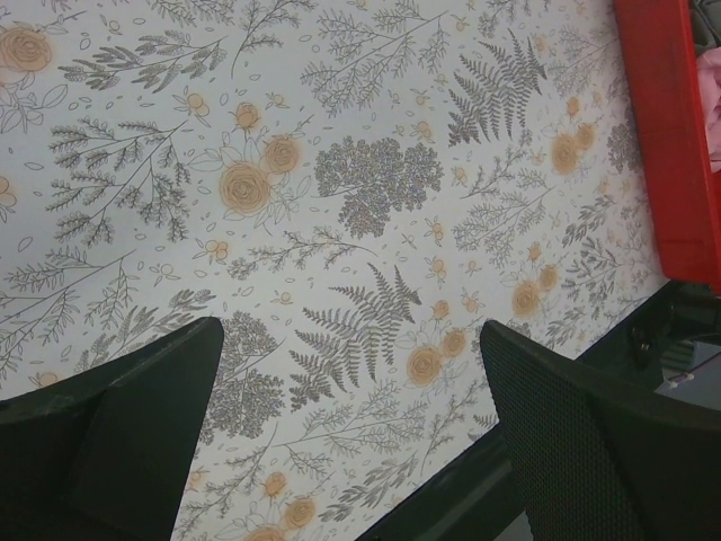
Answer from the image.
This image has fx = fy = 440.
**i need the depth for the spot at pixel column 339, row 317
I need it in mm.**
390 mm

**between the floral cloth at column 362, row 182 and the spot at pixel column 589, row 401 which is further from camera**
the floral cloth at column 362, row 182

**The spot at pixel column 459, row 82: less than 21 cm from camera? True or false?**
false

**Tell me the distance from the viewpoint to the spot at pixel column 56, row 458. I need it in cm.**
6.8 cm

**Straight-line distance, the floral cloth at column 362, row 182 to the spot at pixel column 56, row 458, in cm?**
34.3 cm

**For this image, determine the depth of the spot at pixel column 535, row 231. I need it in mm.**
488 mm

